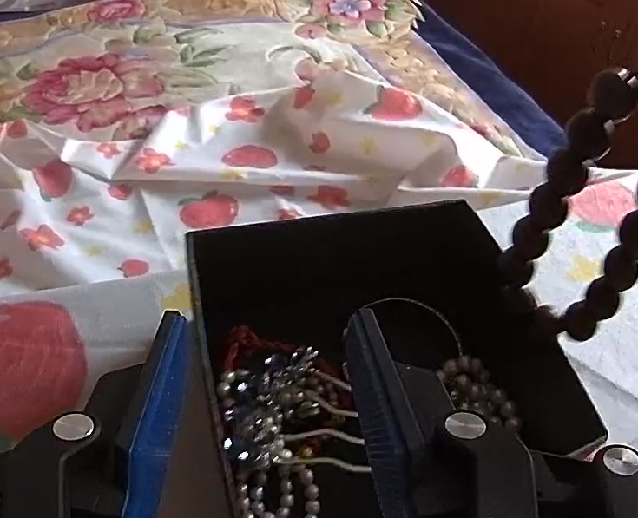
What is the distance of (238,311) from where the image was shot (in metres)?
0.234

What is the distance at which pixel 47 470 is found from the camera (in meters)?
0.067

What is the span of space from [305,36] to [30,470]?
45.34 inches

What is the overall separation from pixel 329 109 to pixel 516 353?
64.1cm

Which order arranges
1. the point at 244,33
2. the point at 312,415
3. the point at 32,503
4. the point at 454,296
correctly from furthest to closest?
the point at 244,33
the point at 454,296
the point at 312,415
the point at 32,503

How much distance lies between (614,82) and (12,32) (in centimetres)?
124.8

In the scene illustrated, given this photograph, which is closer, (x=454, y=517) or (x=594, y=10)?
(x=454, y=517)

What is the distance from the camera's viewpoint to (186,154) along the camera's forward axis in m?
0.750

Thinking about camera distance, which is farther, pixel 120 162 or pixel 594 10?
pixel 594 10

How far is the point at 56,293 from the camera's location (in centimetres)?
24.4

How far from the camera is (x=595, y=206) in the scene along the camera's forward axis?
340 mm

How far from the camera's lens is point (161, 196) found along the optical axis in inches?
27.28

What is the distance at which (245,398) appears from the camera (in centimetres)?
20.6

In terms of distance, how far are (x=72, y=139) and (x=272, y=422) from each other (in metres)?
0.683

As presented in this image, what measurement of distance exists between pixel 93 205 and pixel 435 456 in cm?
67.2

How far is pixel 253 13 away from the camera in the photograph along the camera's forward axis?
44.55 inches

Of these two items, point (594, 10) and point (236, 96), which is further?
point (594, 10)

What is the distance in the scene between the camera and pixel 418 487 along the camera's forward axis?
0.075 metres

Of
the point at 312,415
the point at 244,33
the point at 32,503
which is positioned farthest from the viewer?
the point at 244,33

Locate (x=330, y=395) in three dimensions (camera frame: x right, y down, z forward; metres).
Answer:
(0.005, 0.056, 0.216)

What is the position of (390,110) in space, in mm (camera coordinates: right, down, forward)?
(104, -210, 740)

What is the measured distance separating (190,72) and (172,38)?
0.158 metres

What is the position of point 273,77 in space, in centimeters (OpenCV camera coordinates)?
(-8.2, -33.8, 95.7)
